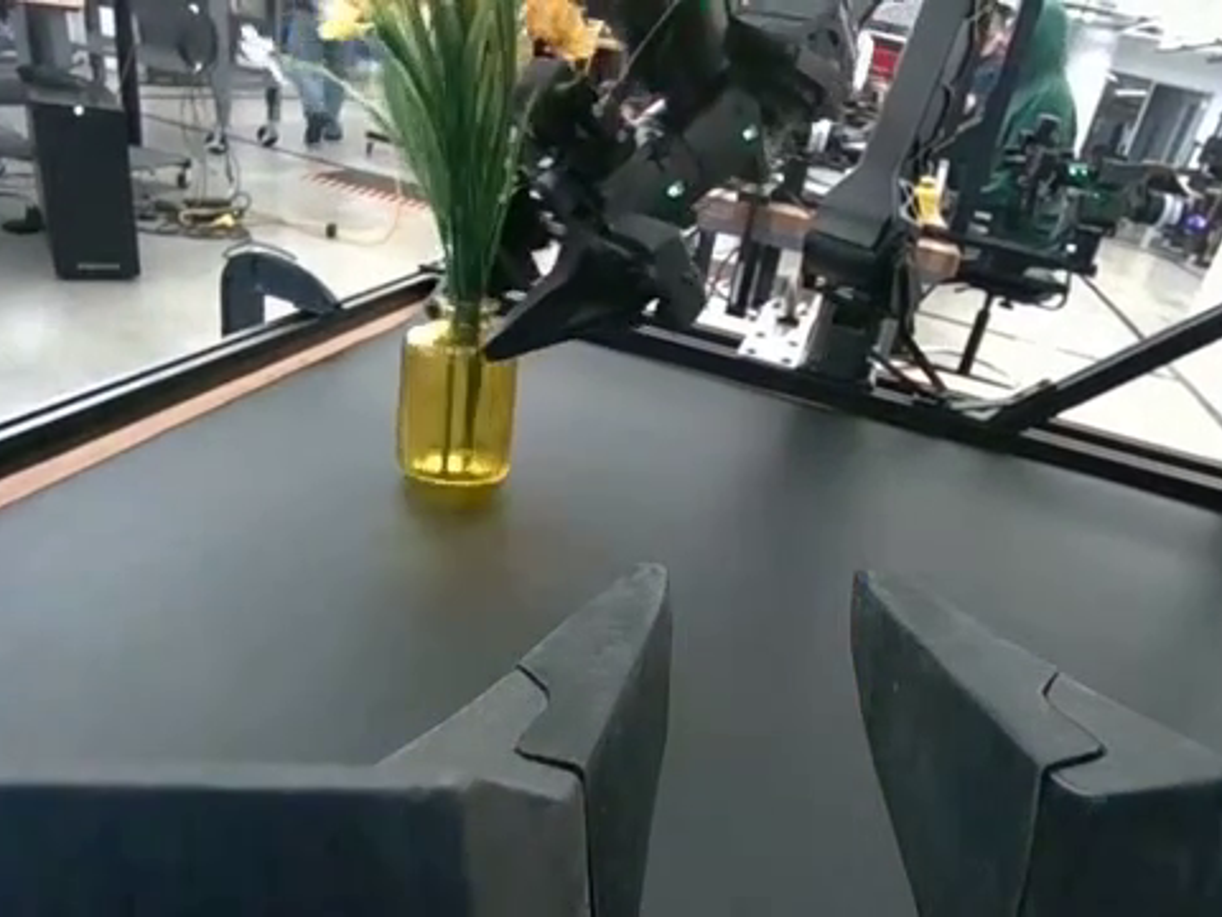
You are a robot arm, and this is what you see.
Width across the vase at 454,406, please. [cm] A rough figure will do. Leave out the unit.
6
